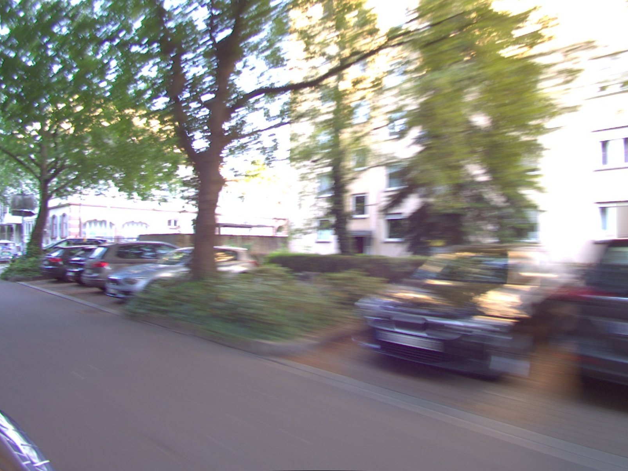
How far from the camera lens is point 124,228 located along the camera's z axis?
36097 millimetres

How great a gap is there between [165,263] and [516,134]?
29.9 feet

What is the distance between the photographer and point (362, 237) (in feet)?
75.8

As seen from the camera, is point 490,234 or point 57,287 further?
point 57,287

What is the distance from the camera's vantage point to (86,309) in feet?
30.9

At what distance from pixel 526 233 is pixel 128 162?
13.9 m

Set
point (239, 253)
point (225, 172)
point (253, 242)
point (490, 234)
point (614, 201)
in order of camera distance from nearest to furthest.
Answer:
point (225, 172)
point (239, 253)
point (490, 234)
point (614, 201)
point (253, 242)

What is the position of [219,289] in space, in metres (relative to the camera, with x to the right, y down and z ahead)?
(-1.79, 1.00, 7.45)

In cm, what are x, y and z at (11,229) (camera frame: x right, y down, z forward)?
(-3769, -76, 4948)

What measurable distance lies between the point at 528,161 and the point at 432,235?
565 cm

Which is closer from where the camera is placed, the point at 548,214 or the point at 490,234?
the point at 490,234

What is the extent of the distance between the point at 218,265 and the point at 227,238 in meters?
38.0

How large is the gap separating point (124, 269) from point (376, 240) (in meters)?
14.3

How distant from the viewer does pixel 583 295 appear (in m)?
3.72

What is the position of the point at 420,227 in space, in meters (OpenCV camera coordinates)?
(3.68, -0.28, 13.44)

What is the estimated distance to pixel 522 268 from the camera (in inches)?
206

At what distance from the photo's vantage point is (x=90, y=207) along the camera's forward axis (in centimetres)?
3369

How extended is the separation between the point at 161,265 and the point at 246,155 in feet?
13.6

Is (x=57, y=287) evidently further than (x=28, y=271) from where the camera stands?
No

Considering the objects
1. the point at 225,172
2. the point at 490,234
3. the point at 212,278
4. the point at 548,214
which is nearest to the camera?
the point at 212,278

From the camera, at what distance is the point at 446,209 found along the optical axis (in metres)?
12.4

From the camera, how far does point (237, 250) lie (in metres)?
12.2

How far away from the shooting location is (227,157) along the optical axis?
28.4ft
